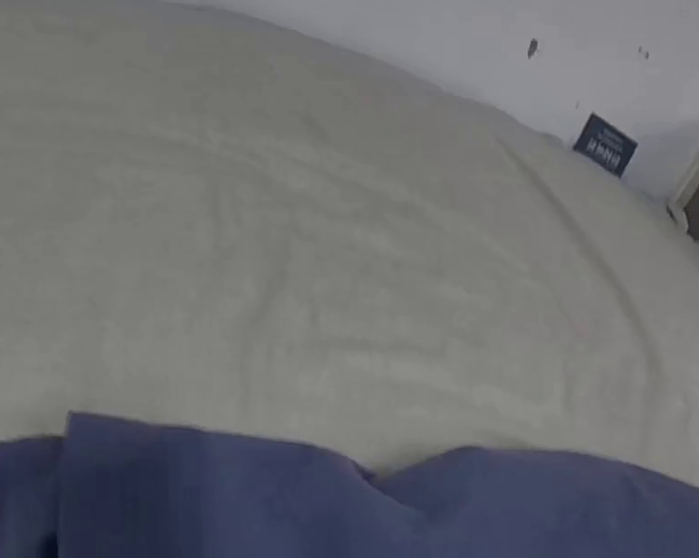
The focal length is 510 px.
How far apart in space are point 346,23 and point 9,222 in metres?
0.978

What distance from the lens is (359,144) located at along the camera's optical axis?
1.486 feet

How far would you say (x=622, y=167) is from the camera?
1.307 m

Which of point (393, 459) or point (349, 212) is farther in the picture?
point (349, 212)

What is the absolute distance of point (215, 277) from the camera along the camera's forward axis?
23.3cm

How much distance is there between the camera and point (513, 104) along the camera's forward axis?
118.3 cm

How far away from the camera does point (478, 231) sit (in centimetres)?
41.3

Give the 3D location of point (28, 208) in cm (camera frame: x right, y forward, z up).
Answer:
(-15.2, 22.2, 4.4)

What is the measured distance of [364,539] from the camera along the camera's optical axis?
0.441 ft

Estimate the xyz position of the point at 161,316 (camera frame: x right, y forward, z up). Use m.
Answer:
(-0.075, 0.200, -0.013)

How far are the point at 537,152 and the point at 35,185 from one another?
0.820 metres

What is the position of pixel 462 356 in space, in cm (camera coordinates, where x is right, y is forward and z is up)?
(5.9, 26.9, -3.8)

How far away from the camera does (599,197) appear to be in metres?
0.841

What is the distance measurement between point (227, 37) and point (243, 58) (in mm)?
125

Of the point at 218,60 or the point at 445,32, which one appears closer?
the point at 218,60

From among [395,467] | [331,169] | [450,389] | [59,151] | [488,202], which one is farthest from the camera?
[488,202]

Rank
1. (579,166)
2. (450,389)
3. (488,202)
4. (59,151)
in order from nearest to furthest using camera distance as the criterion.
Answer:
1. (450,389)
2. (59,151)
3. (488,202)
4. (579,166)

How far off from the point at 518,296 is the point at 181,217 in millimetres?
228

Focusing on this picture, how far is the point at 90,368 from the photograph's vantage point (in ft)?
0.542

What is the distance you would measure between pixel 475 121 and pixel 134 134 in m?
0.631

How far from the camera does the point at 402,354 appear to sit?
0.247 meters

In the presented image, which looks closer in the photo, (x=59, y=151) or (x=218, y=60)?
(x=59, y=151)

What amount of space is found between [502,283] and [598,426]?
11.6cm
